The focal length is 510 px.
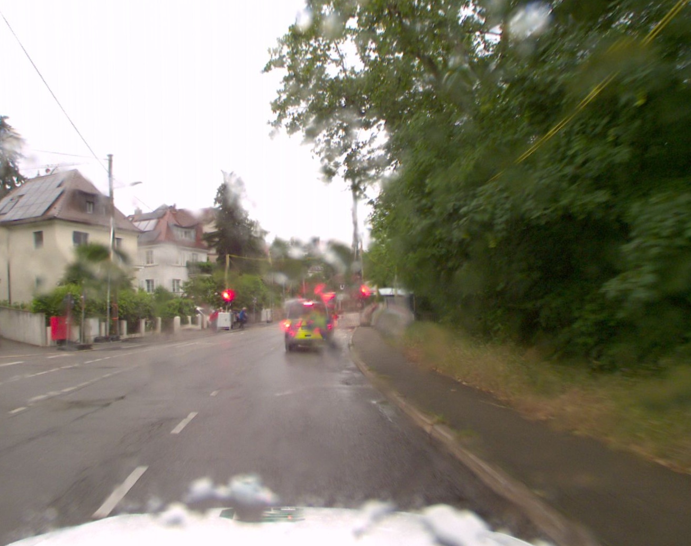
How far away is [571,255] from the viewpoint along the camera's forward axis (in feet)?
35.2

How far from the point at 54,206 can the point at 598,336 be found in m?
35.8

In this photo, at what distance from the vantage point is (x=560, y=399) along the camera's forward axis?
274 inches

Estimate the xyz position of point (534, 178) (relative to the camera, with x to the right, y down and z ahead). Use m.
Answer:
(2.54, -1.28, 7.96)

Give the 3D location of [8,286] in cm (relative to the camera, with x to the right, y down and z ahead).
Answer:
(-2499, 91, 3425)

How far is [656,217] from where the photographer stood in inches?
245

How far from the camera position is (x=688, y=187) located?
735 centimetres

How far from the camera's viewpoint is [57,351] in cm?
1770

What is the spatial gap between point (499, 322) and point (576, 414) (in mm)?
6531

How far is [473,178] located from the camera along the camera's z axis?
31.4 ft

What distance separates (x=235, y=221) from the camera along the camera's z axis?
62.6m

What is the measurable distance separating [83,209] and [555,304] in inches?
1411

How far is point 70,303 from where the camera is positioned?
61.5ft

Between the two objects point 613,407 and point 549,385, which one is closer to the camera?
point 613,407

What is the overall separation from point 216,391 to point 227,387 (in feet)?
1.83

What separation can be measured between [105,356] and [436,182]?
12.4 metres

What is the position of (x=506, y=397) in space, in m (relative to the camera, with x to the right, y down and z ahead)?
(2.30, 1.87, 8.10)

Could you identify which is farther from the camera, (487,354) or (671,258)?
(487,354)

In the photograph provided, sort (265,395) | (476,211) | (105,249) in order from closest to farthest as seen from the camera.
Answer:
(476,211), (265,395), (105,249)

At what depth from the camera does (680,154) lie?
7.93 meters

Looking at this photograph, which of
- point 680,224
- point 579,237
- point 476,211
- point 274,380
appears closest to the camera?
point 680,224

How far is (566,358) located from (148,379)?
8.85m
